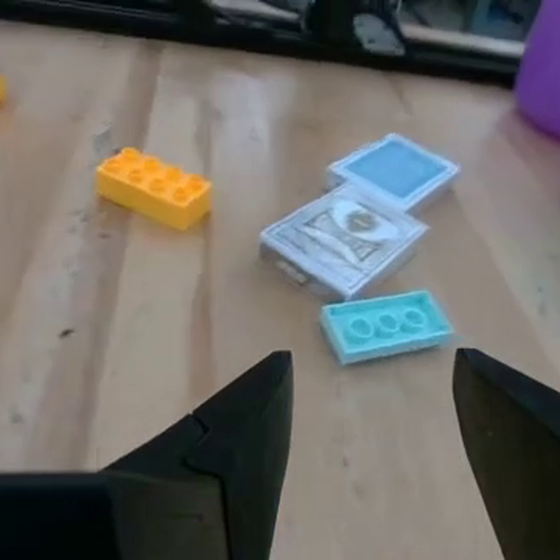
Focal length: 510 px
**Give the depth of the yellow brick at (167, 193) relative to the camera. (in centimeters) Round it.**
29 centimeters, roughly.

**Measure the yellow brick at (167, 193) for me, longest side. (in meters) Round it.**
It comes to about 0.07 meters.

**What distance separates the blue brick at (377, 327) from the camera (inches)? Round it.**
About 10 inches.

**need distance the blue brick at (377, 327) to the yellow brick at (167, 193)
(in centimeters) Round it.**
Roughly 15 centimeters.

